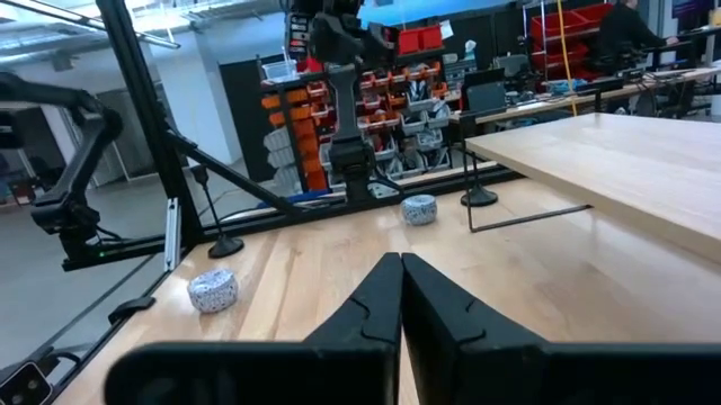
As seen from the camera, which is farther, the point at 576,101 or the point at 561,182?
the point at 576,101

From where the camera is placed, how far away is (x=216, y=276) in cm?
51.6

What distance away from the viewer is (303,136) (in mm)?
2817

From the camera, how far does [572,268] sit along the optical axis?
428mm

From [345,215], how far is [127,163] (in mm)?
4762

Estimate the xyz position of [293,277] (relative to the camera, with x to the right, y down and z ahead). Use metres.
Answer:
(-0.104, 0.108, 0.549)

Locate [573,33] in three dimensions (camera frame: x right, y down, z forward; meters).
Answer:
(2.110, -1.728, 3.607)

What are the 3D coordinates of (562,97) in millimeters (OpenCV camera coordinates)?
(1373, -747, 2486)

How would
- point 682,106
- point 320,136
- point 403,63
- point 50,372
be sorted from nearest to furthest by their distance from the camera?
point 50,372, point 403,63, point 320,136, point 682,106

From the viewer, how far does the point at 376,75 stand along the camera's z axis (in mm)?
2365

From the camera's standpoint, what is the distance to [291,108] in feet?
9.074

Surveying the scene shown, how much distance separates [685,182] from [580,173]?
67mm

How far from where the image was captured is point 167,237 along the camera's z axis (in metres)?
0.705

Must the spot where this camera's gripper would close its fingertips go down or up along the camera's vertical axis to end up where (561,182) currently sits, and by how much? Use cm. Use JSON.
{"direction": "up", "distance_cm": 3.7}

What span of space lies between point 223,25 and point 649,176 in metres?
5.404

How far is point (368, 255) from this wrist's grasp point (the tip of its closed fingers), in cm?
46.5

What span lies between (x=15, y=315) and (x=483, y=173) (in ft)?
11.462

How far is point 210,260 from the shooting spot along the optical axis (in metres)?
0.680

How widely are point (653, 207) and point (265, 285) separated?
0.473 meters

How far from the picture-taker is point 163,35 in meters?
4.710

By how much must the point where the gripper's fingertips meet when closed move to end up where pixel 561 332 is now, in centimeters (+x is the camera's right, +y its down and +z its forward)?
(17.4, 9.9, 22.6)

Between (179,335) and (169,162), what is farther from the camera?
(169,162)

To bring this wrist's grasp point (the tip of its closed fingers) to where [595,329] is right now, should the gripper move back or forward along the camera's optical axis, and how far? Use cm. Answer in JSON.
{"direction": "forward", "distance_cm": 22.1}

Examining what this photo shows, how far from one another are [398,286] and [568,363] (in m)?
0.048

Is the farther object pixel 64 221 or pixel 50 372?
pixel 64 221

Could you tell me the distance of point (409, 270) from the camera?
0.298 feet

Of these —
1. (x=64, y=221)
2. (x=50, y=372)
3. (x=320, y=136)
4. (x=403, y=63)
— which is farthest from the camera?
(x=320, y=136)
